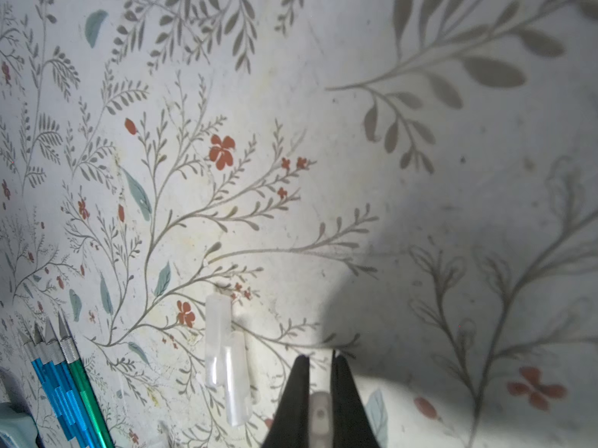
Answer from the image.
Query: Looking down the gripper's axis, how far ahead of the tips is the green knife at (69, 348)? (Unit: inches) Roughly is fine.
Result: 4 inches.
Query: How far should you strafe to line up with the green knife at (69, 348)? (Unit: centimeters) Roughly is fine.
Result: 24 centimeters to the left.
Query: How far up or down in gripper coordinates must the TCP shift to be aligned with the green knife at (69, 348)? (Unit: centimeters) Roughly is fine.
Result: 12 centimeters down.
